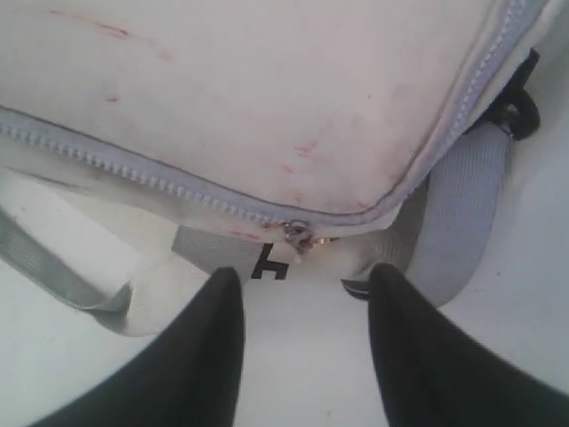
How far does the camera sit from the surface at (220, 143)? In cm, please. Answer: Roughly 18.2 cm from the viewpoint.
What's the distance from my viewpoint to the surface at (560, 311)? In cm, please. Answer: Its depth is about 30.1 cm.
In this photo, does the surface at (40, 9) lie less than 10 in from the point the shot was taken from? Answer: Yes
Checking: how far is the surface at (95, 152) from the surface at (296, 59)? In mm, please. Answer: Around 83 mm, point to point.
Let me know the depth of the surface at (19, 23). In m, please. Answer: The depth is 0.186 m.
